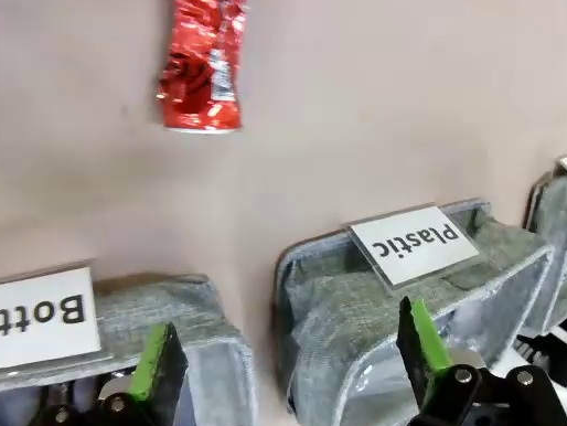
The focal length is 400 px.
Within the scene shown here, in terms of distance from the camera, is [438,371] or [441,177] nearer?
[438,371]

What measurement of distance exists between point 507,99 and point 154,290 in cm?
41.8

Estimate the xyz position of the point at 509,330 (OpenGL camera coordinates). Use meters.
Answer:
(0.285, -0.146, -0.434)

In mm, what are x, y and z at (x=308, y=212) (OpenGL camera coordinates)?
(21, 0, -337)

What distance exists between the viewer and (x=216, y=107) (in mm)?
222

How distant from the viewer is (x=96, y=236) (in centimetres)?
26.7

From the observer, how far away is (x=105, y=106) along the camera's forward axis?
0.238m

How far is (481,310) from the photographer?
0.470 metres

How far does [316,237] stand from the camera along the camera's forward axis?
351 mm

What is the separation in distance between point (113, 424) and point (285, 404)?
0.383 metres

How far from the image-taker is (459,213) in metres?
0.416

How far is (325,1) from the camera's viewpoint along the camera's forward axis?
27.4 cm

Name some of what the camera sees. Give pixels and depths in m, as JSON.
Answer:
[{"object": "red can", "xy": [204, 39], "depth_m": 0.216}]

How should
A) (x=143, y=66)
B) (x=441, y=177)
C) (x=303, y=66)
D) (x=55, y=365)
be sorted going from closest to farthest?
(x=55, y=365) < (x=143, y=66) < (x=303, y=66) < (x=441, y=177)

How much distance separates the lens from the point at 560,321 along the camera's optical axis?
0.532 metres

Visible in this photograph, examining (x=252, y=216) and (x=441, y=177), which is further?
(x=441, y=177)

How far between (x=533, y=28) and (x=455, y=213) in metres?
0.254

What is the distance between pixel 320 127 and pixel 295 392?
23.7cm
